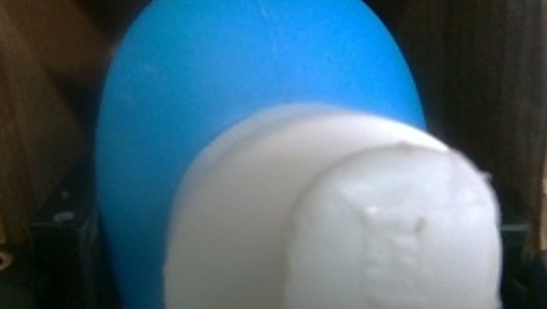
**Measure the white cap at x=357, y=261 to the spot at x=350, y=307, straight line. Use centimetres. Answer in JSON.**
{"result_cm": 0.5}

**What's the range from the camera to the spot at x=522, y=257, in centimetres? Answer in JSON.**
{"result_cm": 7.7}

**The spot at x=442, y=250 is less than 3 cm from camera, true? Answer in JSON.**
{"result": false}

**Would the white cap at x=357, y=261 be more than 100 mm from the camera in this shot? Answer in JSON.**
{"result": false}

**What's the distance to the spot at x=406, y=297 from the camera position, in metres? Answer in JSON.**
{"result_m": 0.056}

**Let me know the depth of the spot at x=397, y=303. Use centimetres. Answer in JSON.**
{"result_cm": 5.6}

